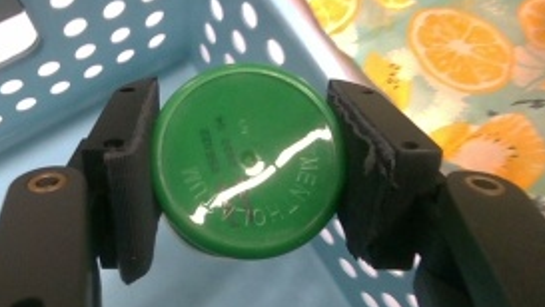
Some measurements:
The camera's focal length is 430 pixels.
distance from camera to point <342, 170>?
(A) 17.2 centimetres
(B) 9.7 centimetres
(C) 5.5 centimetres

B

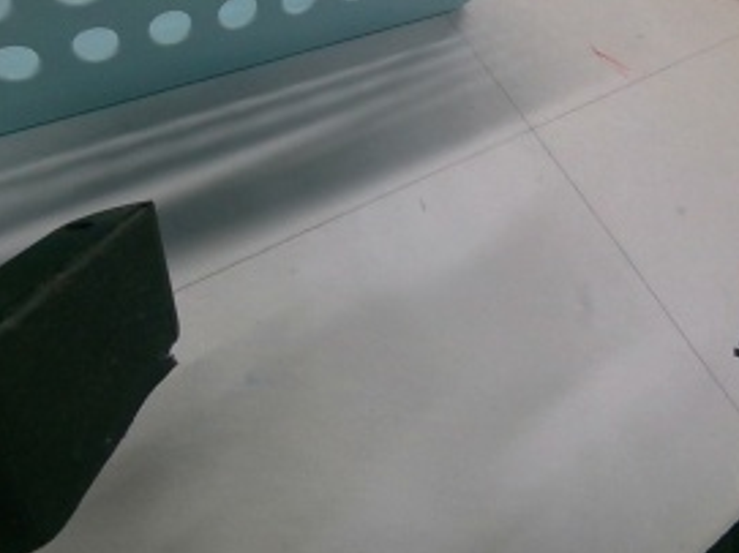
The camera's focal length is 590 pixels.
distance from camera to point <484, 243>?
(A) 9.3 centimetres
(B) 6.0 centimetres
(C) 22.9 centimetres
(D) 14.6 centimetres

D

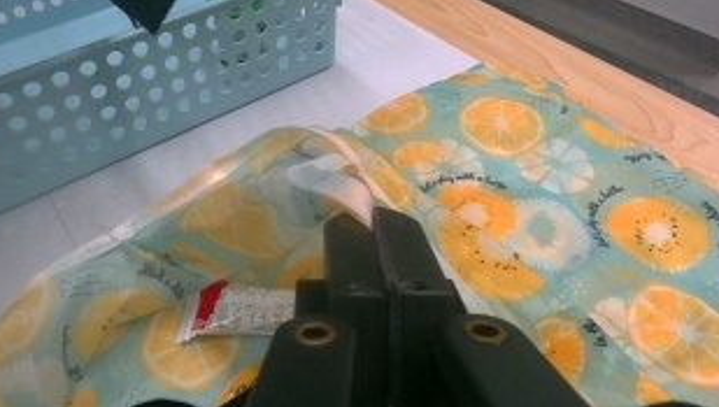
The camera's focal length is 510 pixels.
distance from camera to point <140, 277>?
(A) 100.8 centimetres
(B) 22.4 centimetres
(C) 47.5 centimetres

B

